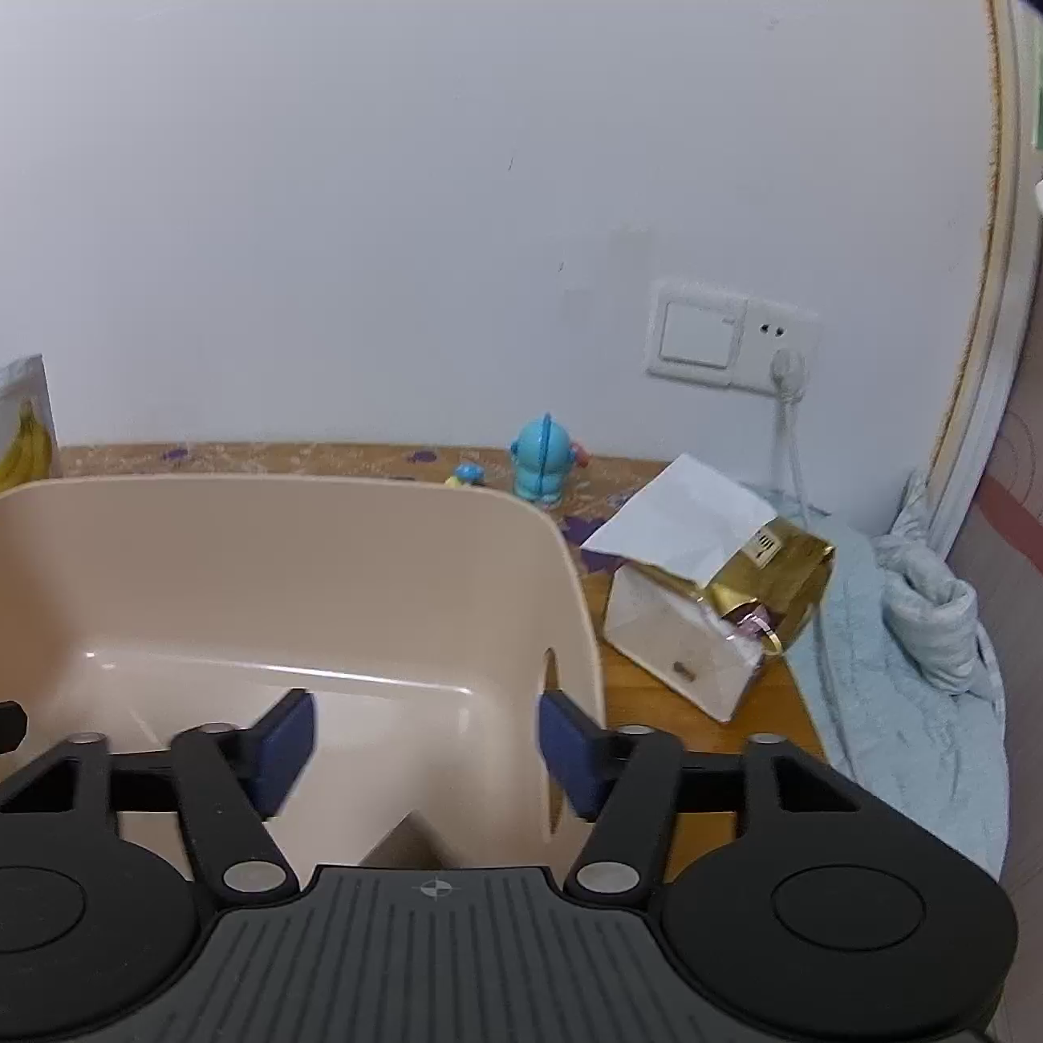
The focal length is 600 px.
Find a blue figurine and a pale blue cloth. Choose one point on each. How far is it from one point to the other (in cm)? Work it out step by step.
Blue figurine: at (545, 454), depth: about 45.2 cm
Pale blue cloth: at (928, 751), depth: about 34.2 cm
Offset in the image plane: about 38.9 cm
Depth offset = 45.2 - 34.2 = 11.0 cm
Straight-line distance = sqrt(offset in the image plane^2 + depth offset^2) = sqrt(38.9^2 + 11.0^2) = 40.4 cm
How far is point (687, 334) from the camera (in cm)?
47.9
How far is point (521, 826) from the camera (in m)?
0.233
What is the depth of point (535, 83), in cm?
36.4
